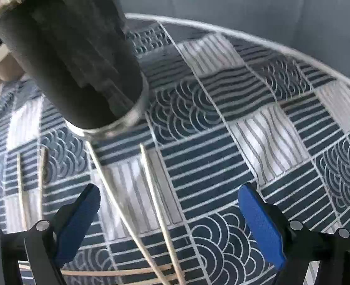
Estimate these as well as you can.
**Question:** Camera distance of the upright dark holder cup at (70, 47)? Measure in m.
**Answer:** 0.105m.

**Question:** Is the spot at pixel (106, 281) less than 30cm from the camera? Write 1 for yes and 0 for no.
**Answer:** 1

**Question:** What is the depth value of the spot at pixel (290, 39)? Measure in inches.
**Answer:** 8.5in.

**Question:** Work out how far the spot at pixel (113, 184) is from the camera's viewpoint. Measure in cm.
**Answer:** 17.9cm.

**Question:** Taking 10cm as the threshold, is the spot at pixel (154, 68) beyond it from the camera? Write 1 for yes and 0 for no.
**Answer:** 1

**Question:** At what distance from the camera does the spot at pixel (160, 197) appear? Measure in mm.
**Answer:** 170mm.

